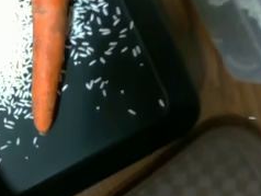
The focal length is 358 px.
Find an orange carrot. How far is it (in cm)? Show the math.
Pixel: (47, 39)
Opposite edges: (33, 45), (64, 45)
Size in pixels = 64 - 33 = 31 px
Physical size: about 2.3 cm
Depth = focal length * physical size / size in pixels = 358 * 2.3 / 31 = 26.6 cm
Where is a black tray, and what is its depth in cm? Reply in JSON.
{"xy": [93, 161], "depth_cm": 30.3}
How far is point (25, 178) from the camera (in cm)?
29.7
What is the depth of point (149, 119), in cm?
30.8
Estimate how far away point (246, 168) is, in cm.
33.0
